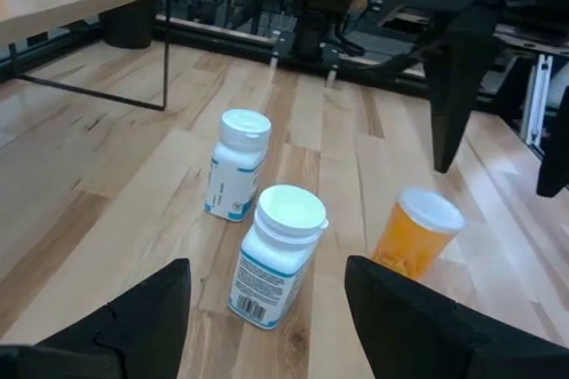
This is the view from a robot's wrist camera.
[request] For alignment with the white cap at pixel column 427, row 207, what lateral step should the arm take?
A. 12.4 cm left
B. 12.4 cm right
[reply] B
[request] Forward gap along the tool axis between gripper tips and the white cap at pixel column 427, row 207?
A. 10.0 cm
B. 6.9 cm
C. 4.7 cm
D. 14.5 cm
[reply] D
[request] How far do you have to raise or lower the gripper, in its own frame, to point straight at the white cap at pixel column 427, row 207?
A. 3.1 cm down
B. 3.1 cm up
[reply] A
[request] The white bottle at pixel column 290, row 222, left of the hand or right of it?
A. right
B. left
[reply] A
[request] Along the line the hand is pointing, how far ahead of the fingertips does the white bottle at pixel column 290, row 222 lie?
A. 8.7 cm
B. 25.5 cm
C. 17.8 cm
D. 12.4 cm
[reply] A
